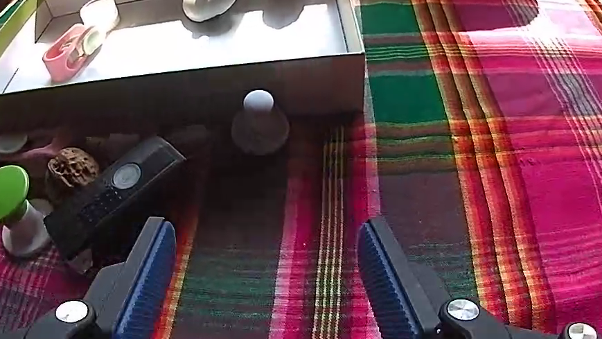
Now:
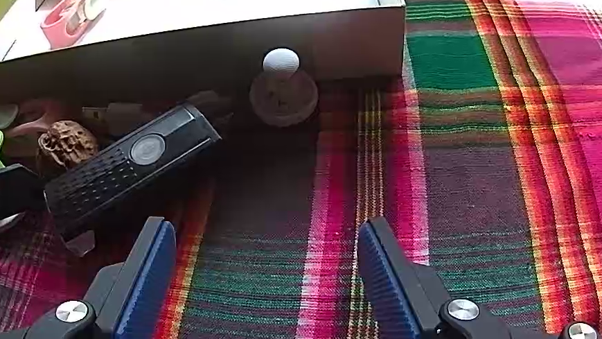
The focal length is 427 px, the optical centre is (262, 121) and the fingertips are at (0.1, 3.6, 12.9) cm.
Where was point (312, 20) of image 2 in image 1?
[285, 65]
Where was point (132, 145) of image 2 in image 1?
[116, 171]
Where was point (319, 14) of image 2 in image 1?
[292, 60]
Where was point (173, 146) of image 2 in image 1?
[147, 171]
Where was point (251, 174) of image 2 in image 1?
[232, 195]
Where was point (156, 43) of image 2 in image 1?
[149, 82]
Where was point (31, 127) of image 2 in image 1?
[40, 152]
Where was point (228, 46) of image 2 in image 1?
[212, 87]
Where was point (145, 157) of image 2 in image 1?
[125, 182]
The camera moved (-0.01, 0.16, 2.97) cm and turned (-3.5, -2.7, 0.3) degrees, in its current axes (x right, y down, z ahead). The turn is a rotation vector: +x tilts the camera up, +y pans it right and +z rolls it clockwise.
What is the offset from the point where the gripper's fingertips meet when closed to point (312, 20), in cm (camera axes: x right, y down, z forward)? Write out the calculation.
Match in image 1: (285, 65)
Lens distortion: too large to triangulate
Depth ≈ 15.6 cm
Right of the camera = (x - centre x) × depth / focal length = (312 - 262) × 15.6 / 427 = 1.8 cm
Down from the camera = (y - centre y) × depth / focal length = (20 - 121) × 15.6 / 427 = -3.7 cm
Offset = (right, down, depth) - fingertips = (1.8, -3.7, 15.6) - (0.1, 3.6, 12.9) = (1.7, -7.3, 2.7) cm
Would closing now pinch that exact spot? no
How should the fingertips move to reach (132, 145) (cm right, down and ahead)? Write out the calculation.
Match in image 1: (116, 171)
Lens distortion: small
With the camera's turn undone = (116, 171) rotated by (3.5, 2.7, -0.3) degrees = (139, 145)
Disparity in x = 139 - 132 = 7 px, too small to triangulate
Depth ≈ 14.6 cm
Right of the camera ≈ -4.6 cm
Down from the camera ≈ 0.9 cm
Offset = (right, down, depth) - fingertips = (-4.6, 0.9, 14.6) - (0.1, 3.6, 12.9) = (-4.7, -2.7, 1.7) cm
Would closing now pinch that exact spot? no
